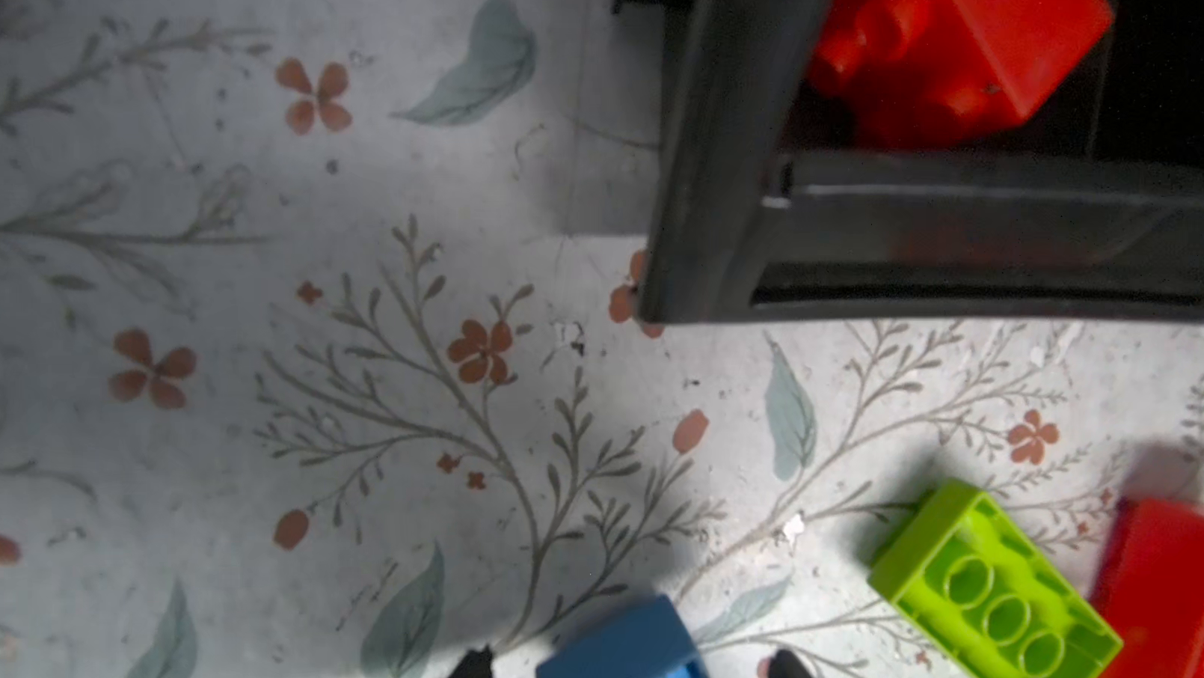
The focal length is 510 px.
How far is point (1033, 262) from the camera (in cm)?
7.8
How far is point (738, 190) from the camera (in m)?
0.054
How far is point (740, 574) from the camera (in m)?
0.120
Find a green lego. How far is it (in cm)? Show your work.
Pixel: (962, 572)
Endpoints: (950, 655), (1041, 555)
Span in the image = √((1041 - 950)² + (655 - 555)²) = 135 px
Actual span ≈ 3.1 cm
Distance from the camera = focal length × actual span / span in the image = 510 × 3.1 / 135 = 11.7 cm
